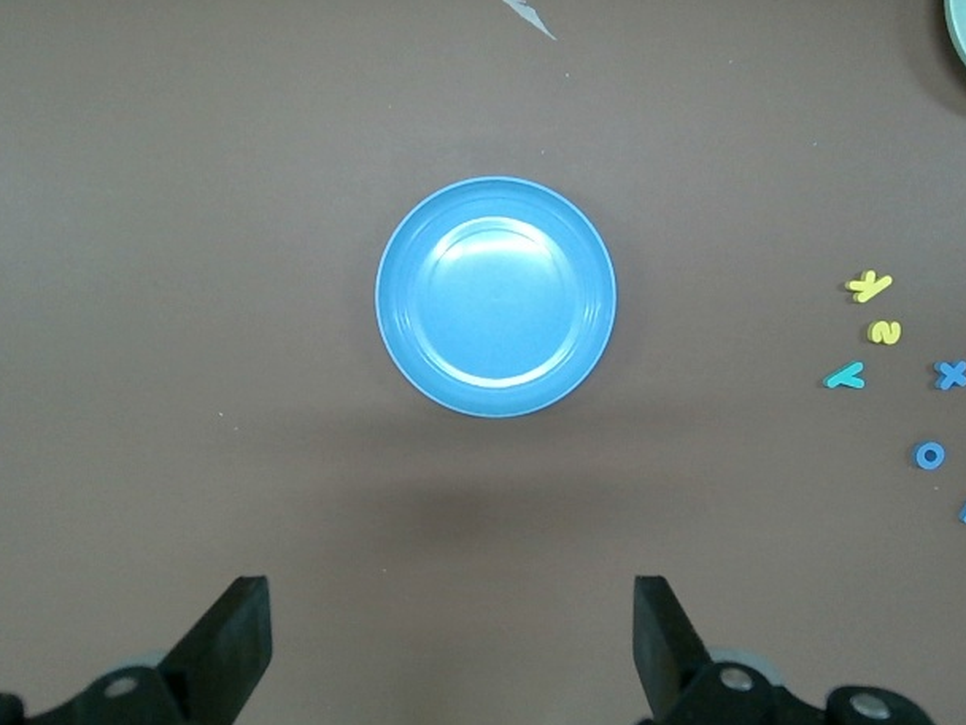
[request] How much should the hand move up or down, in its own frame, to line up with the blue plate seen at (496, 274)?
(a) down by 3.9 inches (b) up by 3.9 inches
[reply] (b) up by 3.9 inches
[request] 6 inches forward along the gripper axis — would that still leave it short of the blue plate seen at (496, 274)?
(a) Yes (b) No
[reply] (a) Yes
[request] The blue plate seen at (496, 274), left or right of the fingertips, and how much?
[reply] right by 0.5 inches
